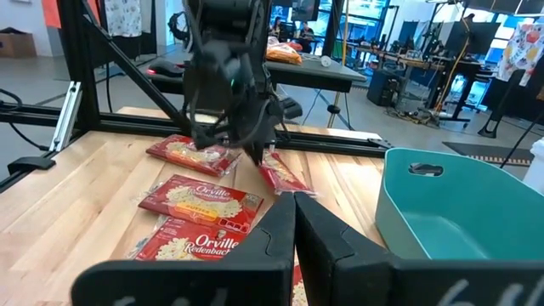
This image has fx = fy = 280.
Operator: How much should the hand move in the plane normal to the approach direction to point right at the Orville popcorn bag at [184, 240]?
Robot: Move 11.9 cm left and 16.8 cm down.
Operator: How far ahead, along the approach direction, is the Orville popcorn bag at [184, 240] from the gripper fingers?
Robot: Around 19.0 cm forward.
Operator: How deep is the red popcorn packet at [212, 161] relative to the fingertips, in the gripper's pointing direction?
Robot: 40.6 cm forward.
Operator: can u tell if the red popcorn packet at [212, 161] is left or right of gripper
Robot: The red popcorn packet at [212, 161]? left.
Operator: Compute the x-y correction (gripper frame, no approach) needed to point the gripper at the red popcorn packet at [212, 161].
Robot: You'd move 12.3 cm left and 14.7 cm down.
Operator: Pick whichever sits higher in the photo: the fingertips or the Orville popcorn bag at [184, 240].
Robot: In the photo, the fingertips appear higher than the Orville popcorn bag at [184, 240].
